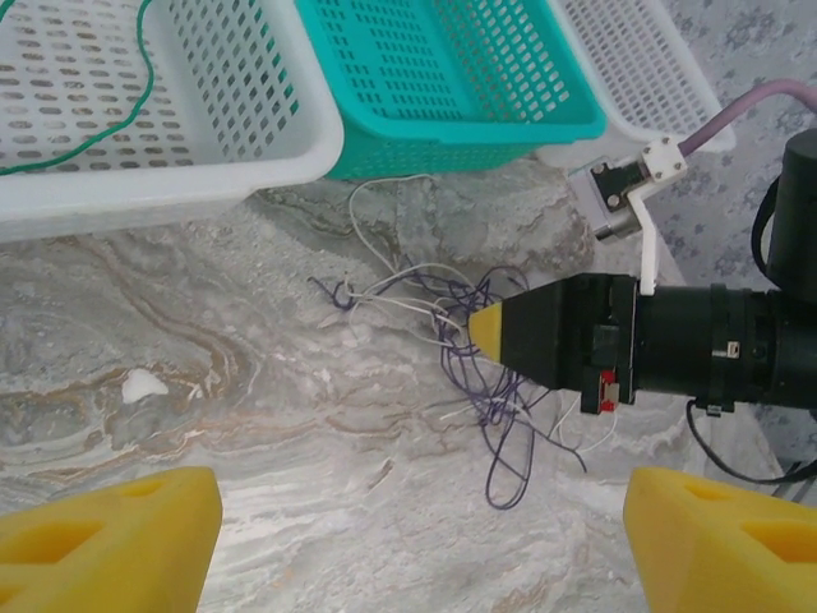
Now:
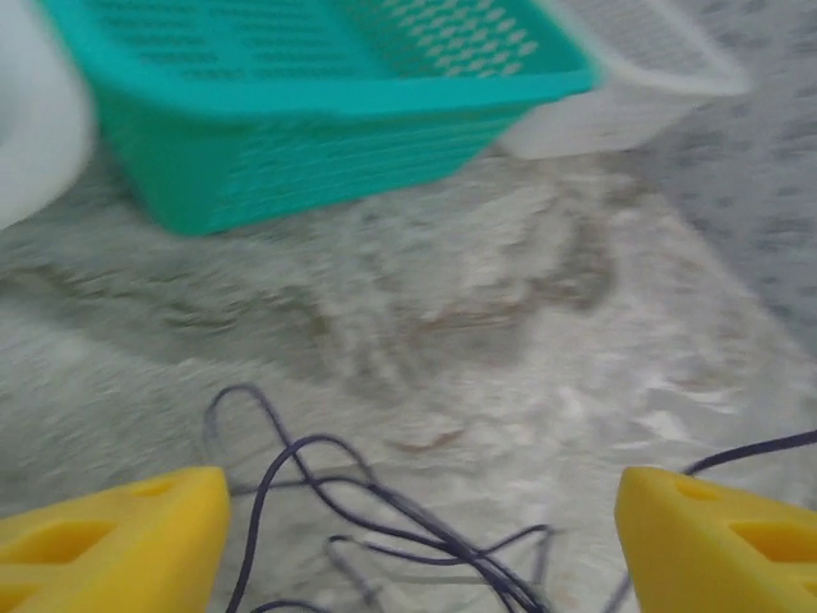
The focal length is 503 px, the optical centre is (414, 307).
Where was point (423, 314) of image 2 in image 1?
[455, 257]
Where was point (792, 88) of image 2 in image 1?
[765, 154]
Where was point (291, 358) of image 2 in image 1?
[376, 263]
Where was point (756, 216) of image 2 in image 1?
[718, 245]
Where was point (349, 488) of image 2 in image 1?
[396, 340]
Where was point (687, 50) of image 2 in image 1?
[696, 105]
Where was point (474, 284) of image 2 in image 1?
[491, 245]
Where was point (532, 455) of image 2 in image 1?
hidden
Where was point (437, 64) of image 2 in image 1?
[501, 87]
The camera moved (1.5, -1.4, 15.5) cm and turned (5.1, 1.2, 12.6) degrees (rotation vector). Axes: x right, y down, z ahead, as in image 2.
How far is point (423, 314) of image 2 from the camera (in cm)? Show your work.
Match in image 1: (455, 257)
Lens distortion: small
Without the rotation = (455, 257) rotated by (-5.1, -1.2, -12.6) degrees = (437, 295)
Disparity in y = 295 - 314 = -19 px
Pixels from centre = 295 - 307 = -12 px
Depth = (focal length * move down - pixels from centre * move ahead) / disparity = (503 * (-1.4) - (-12) * 15.5) / (-19) = (-704.2 - (-186)) / (-19) = -518.2 / (-19) = 27.3 cm
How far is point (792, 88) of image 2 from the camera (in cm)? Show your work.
Match in image 1: (765, 154)
Lens distortion: small
Without the rotation = (765, 154) rotated by (-5.1, -1.2, -12.6) degrees = (705, 135)
Disparity in x = 705 - 792 = -87 px
Pixels from centre = 705 - 414 = 291 px
Depth = (focal length * move right - pixels from centre * move ahead) / disparity = (503 * 1.5 - 291 * 15.5) / (-87) = (754.5 - 4510.5) / (-87) = -3756 / (-87) = 43.2 cm
